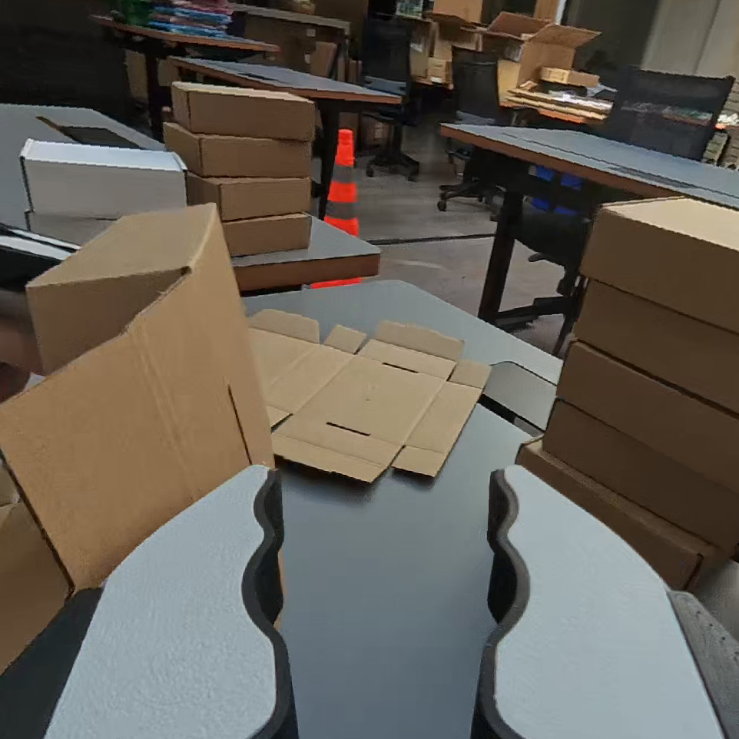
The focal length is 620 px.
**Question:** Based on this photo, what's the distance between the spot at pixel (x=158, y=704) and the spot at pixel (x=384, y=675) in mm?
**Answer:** 273 mm

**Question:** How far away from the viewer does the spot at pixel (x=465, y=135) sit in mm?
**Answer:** 2319 mm

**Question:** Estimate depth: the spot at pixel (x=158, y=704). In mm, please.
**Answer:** 67 mm

